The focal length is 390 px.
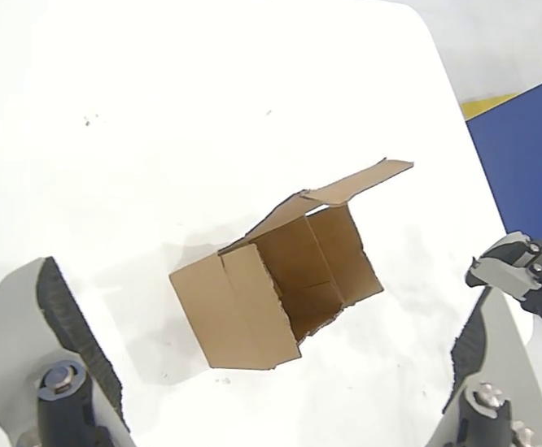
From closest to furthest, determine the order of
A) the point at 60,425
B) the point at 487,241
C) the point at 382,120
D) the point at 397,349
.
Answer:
the point at 60,425, the point at 397,349, the point at 382,120, the point at 487,241

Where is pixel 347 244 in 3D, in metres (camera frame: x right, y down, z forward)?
(0.057, 0.015, 0.288)

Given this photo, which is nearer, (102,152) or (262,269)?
(262,269)

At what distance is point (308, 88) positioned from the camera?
18.01 inches

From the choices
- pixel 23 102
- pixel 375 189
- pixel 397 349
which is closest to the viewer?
pixel 23 102

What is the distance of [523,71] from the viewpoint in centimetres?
341.8

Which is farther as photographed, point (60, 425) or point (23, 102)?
point (23, 102)

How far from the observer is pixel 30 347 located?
74mm

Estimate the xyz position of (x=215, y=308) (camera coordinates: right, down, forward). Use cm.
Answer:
(-3.9, 5.9, 26.6)

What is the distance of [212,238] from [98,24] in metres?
0.191

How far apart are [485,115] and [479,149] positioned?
0.395ft

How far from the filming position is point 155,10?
36.1cm

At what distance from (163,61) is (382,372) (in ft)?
1.219

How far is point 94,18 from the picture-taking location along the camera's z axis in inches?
12.69

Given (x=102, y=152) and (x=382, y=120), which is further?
(x=382, y=120)

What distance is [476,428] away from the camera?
0.072m

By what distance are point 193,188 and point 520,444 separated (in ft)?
0.961

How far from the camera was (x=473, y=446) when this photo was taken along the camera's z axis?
69 millimetres

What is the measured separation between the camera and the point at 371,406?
1.245 ft

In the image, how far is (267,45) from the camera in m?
0.435

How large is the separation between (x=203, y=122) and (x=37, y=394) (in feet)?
1.023

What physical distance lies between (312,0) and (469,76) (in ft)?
8.645

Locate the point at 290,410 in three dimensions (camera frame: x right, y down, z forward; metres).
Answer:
(0.017, 0.163, 0.323)
